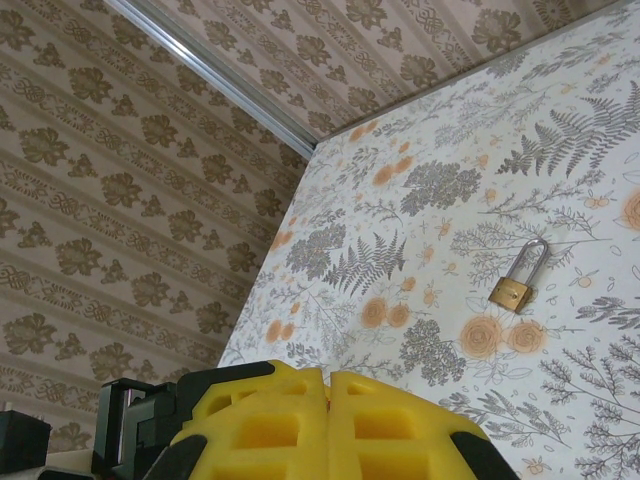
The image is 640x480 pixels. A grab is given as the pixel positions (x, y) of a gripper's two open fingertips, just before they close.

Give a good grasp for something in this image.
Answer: [[488, 267], [557, 304]]

